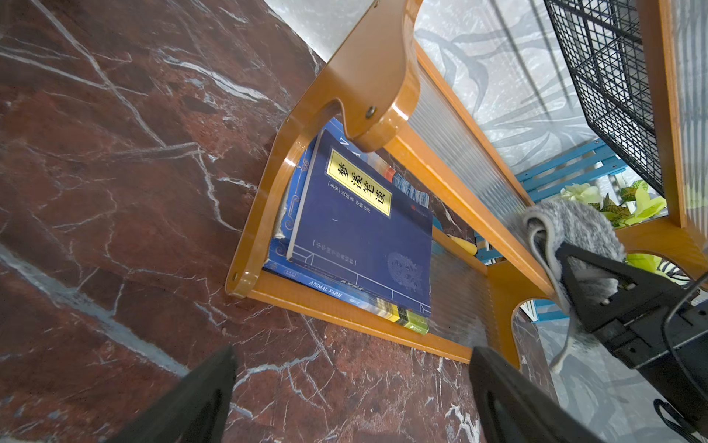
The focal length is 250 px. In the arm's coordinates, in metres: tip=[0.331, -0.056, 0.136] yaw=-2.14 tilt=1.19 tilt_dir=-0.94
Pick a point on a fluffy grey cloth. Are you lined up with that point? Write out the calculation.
Fluffy grey cloth: pixel (559, 220)
Where the gripper would land if lowered vertically: (232, 376)
Error right in the image ≈ 0.233 m
Error up in the image ≈ 0.131 m
Image right, in the arm's axes = (cos(yaw), sin(yaw)) = (cos(-2.14), sin(-2.14)) = (-0.539, -0.842)
Image up, in the arm's axes = (-sin(yaw), cos(yaw)) = (0.842, -0.539)
Move = error right × image right + error up × image up = 0.233 × (-0.539, -0.842) + 0.131 × (0.842, -0.539) = (-0.015, -0.267) m
Goal = tip + move = (0.331, -0.056) + (-0.015, -0.267) = (0.316, -0.323) m
Distance to move = √((-0.015)² + (-0.267)²) = 0.267 m
Lined up (within 0.02 m)? 0.267 ≥ 0.02, so no
